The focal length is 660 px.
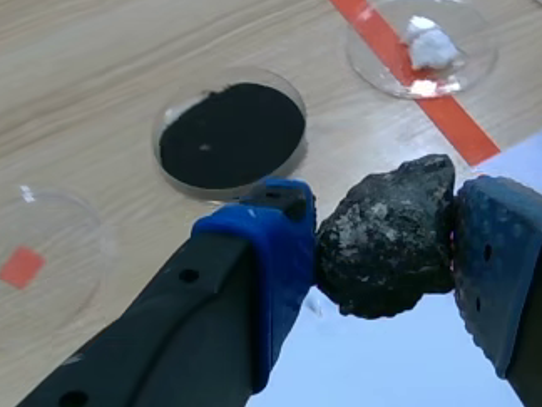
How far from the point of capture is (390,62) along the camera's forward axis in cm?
39.4

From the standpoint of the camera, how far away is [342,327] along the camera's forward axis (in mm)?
308

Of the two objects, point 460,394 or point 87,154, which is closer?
point 460,394

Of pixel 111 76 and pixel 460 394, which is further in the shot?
pixel 111 76

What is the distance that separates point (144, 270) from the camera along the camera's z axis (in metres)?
0.341

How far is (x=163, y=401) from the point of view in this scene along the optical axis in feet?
0.272

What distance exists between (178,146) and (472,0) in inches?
8.25

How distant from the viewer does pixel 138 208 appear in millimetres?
363

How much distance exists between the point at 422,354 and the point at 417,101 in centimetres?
15.2

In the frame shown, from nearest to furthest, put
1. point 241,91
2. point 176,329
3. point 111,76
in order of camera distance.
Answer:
point 176,329 → point 241,91 → point 111,76

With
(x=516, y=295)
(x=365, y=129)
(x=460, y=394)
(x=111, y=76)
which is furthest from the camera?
(x=111, y=76)

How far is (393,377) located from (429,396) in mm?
17

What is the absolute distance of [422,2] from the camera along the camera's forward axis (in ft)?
1.376

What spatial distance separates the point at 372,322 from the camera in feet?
1.007

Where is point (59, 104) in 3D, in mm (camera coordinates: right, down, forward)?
(-128, -60, 413)

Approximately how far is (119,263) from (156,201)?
0.130 ft

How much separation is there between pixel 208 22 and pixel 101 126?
0.101 meters

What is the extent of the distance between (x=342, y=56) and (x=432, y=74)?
57 mm

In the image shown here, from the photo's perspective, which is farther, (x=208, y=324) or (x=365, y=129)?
(x=365, y=129)

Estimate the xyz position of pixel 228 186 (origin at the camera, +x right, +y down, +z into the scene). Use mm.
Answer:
(-22, -9, 355)

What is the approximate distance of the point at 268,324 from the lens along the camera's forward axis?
4.60 inches

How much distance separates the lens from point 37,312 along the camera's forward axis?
336mm

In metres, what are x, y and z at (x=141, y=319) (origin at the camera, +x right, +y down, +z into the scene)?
(-0.017, 0.016, 0.090)
